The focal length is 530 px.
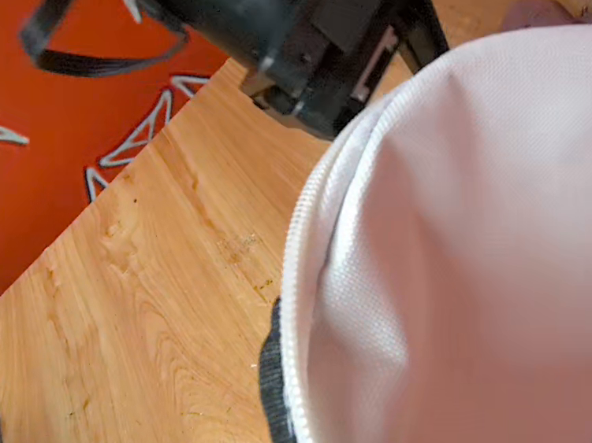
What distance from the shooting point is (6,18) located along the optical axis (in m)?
0.546

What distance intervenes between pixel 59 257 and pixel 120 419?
22.7 cm

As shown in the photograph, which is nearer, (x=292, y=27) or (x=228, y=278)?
(x=292, y=27)

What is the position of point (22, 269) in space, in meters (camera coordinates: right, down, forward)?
(-0.307, 0.056, 0.654)

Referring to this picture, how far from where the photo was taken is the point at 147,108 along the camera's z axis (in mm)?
637

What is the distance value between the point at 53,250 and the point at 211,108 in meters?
0.218

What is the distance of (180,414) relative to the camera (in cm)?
37.7

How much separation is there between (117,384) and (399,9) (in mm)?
350

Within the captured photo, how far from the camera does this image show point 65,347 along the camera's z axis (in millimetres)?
493

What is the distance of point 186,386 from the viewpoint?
15.22 inches

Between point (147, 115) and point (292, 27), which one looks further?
point (147, 115)

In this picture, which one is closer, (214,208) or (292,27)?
(292,27)

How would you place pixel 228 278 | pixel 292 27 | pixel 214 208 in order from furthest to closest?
pixel 214 208
pixel 228 278
pixel 292 27

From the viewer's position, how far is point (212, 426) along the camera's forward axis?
356 mm

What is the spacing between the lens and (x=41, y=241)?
651 millimetres

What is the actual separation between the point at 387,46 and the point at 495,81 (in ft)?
0.224

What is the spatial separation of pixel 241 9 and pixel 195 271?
28.3 centimetres

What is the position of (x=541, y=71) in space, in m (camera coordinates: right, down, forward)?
(0.069, -0.039, 0.146)

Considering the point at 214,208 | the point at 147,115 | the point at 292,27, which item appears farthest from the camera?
the point at 147,115

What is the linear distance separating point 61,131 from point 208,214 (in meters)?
0.228

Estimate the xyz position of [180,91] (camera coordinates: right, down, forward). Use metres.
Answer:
(-0.125, -0.133, 0.643)

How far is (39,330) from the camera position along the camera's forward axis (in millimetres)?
530

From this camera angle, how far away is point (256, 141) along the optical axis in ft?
1.616
